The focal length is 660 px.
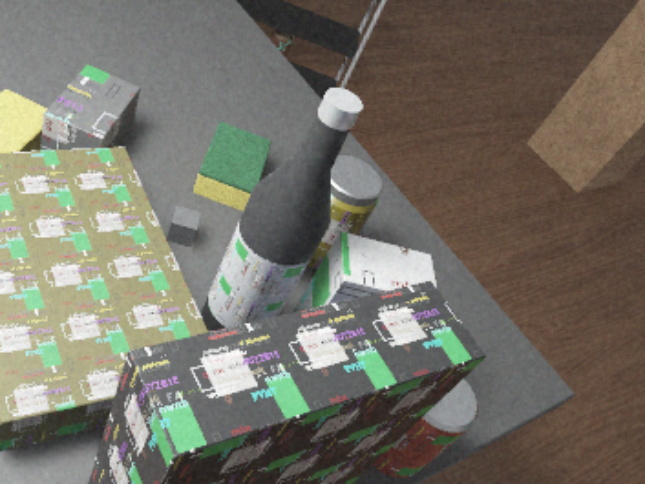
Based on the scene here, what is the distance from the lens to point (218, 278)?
0.651m

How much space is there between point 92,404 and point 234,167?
0.396 meters

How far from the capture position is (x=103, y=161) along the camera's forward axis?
2.414 ft

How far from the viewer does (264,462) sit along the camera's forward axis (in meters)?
0.338

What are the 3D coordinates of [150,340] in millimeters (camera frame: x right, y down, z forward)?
(-160, 92, 599)

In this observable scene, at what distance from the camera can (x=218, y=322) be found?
26.17 inches

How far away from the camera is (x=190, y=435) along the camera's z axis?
0.276 metres

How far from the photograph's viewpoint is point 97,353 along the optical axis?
22.32 inches

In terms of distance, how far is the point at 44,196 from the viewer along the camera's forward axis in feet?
2.190

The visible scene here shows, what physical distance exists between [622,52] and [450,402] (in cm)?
204.1

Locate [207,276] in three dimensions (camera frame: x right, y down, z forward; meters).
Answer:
(-0.133, 0.040, 0.753)

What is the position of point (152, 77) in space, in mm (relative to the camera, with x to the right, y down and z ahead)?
(-250, -240, 973)

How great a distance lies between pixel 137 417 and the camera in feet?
0.974

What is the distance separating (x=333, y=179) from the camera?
2.469 feet

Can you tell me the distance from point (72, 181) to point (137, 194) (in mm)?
72
